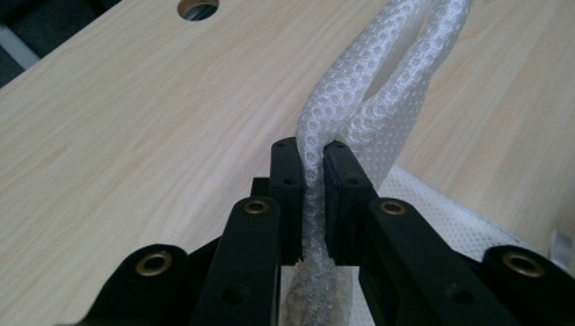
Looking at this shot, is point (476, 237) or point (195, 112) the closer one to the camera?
point (476, 237)

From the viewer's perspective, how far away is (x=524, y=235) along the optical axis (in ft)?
0.743

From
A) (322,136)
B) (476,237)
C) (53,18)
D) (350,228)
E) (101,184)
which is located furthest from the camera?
(53,18)

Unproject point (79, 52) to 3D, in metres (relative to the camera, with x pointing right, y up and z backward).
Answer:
(-0.229, 0.122, -0.320)

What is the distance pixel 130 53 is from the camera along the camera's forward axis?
317mm

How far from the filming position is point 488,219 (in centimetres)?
23.2

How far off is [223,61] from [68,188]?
0.186 metres

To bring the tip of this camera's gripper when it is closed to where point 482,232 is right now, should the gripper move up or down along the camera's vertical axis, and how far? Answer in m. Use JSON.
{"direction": "down", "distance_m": 0.046}

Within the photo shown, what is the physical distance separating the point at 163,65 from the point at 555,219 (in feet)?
1.247

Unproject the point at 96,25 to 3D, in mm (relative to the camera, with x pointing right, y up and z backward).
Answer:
(-220, 159, -336)

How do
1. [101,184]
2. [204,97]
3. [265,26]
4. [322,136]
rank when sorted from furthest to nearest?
[265,26] → [204,97] → [101,184] → [322,136]

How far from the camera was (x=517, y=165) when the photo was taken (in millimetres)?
250

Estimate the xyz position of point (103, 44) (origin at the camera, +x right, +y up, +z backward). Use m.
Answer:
(-0.204, 0.132, -0.324)

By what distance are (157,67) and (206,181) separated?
0.144 metres

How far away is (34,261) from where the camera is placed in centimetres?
23.2

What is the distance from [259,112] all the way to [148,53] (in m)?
0.146

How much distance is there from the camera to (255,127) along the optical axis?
274mm

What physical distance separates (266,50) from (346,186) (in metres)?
0.266

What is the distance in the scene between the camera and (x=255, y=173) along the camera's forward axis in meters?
0.255

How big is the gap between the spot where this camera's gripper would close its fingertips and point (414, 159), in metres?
0.173

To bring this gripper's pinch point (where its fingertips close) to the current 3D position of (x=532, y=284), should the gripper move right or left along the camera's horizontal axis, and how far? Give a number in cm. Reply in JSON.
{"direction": "right", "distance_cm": 3.6}

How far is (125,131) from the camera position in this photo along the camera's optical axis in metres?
0.277

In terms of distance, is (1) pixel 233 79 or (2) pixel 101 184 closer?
(2) pixel 101 184

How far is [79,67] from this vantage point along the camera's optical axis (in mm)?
312

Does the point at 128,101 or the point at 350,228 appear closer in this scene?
the point at 350,228

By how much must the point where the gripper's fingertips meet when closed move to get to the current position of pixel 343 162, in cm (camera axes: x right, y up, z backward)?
(0.8, 0.8, 2.2)

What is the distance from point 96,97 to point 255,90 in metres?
0.161
